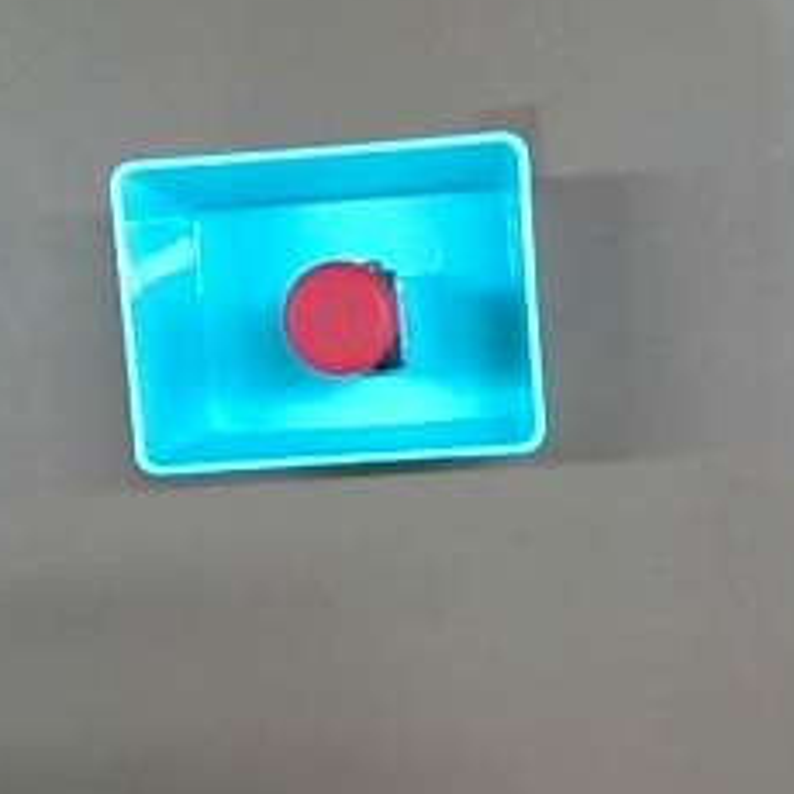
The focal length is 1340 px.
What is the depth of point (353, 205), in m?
0.52
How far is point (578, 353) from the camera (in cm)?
52.4
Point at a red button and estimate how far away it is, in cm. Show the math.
Location: (340, 308)
Opposite edges: (284, 319), (395, 319)
Apparent size = 395 - 284 = 111 px
Real size ~ 3.7 cm
Depth = focal length * real size / apparent size = 1340 * 3.7 / 111 = 44.7 cm
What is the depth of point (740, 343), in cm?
52.0
